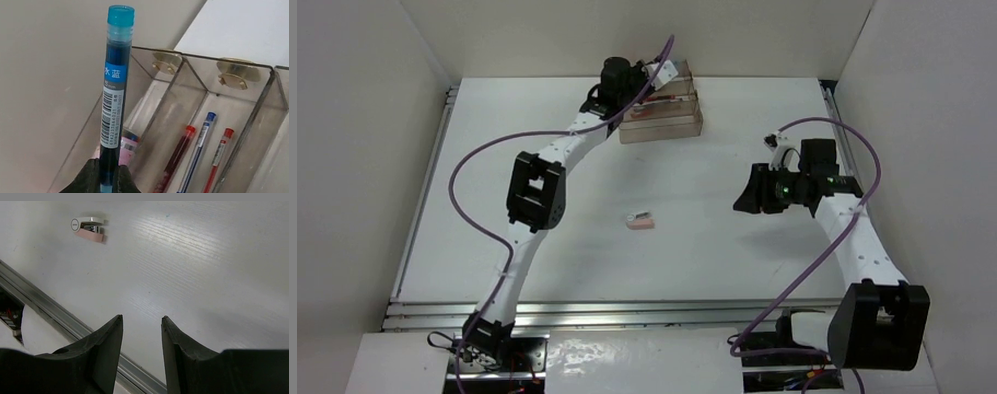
Right or left: which way to slide the gripper toward the organiser at (269, 143)? Answer: right
If the end effector travels 3.3 cm straight along where it's pointed, does it stop short of the organiser at (269, 143)? Answer: yes
how far till the fingertips are even with the blue pen at (114, 98)
(in centimeters) Answer: 0.8 cm
